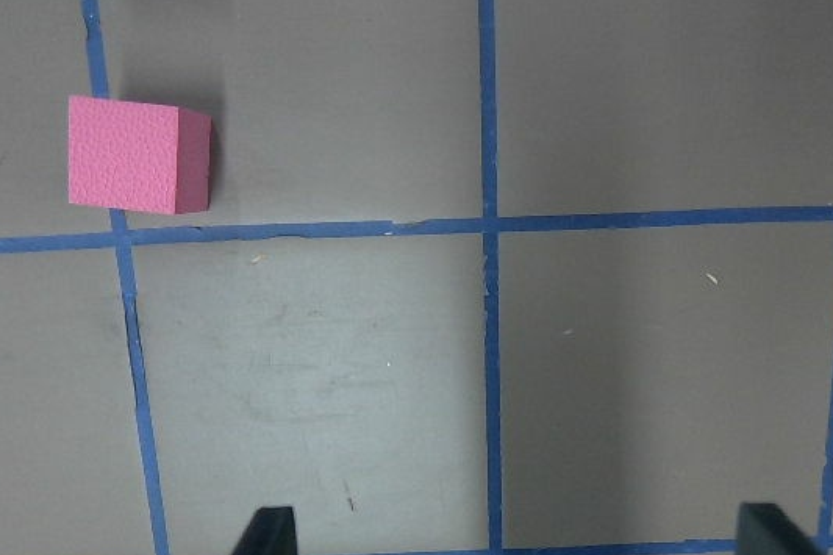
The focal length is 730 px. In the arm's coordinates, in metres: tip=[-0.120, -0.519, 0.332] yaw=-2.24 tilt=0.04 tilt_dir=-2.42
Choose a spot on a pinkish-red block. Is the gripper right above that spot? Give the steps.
Pinkish-red block: at (139, 157)
Where the gripper would land: (472, 289)
Offset right in the image ~ -0.186 m
Offset up in the image ~ 0.087 m
Image right, in the arm's axes = (cos(yaw), sin(yaw)) = (cos(-2.24), sin(-2.24)) = (-0.620, -0.784)
Image up, in the arm's axes = (-sin(yaw), cos(yaw)) = (0.784, -0.620)
Move = offset right * image right + offset up * image up = -0.186 * (-0.620, -0.784) + 0.087 * (0.784, -0.620) = (0.184, 0.092) m
Goal = tip + move = (-0.120, -0.519) + (0.184, 0.092) = (0.064, -0.427) m
Distance to move = sqrt(0.184**2 + 0.092**2) = 0.206 m
Lined up (within 0.02 m)? 0.206 >= 0.02, so no
